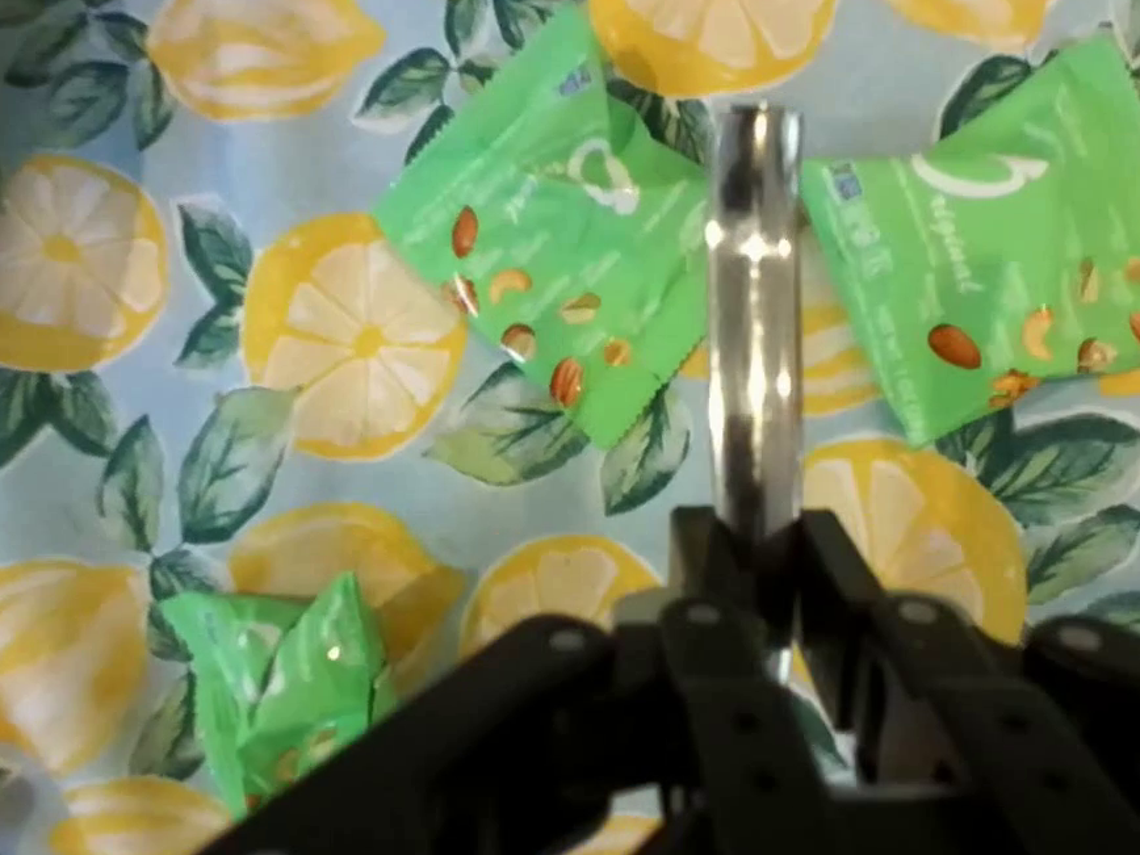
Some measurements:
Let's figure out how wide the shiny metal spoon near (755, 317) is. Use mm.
15 mm
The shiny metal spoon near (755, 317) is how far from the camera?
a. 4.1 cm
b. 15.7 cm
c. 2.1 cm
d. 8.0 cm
b. 15.7 cm
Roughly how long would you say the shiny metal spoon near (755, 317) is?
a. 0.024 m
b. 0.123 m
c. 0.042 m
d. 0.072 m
d. 0.072 m
